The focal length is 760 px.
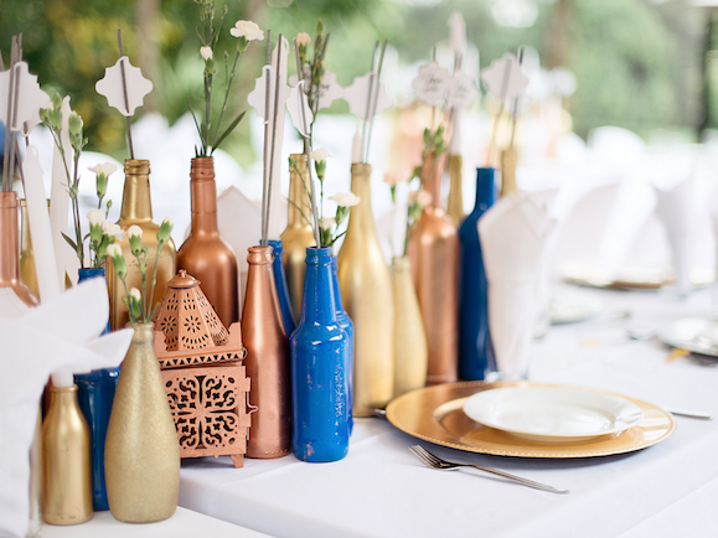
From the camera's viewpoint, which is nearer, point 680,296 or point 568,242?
point 680,296

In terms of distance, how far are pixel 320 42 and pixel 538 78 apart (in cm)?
352

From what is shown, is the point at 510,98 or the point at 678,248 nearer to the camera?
the point at 510,98

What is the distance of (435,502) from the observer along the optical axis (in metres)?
0.66

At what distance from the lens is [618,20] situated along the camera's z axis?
10.6 meters

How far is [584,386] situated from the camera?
40.1 inches

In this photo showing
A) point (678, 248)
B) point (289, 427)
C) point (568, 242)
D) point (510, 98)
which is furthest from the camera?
point (568, 242)

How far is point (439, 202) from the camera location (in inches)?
41.5

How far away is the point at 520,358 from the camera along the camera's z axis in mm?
1024

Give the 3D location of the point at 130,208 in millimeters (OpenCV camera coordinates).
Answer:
(-235, -62, 785)

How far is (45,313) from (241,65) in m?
7.32

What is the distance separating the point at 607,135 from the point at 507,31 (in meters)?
6.49

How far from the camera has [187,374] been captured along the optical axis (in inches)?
28.5

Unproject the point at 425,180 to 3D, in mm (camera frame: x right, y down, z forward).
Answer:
(93, -123, 1045)

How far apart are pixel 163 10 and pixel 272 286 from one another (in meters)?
7.71

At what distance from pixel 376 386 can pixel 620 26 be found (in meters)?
11.0

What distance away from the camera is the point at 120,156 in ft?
23.0

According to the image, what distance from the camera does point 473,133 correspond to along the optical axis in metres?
3.89

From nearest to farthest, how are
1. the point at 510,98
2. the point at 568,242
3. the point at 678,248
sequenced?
1. the point at 510,98
2. the point at 678,248
3. the point at 568,242

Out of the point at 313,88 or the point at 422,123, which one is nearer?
the point at 313,88

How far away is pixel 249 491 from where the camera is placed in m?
0.70

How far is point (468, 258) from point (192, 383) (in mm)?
473

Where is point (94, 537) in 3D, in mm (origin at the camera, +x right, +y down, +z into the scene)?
(-214, 218, 619)
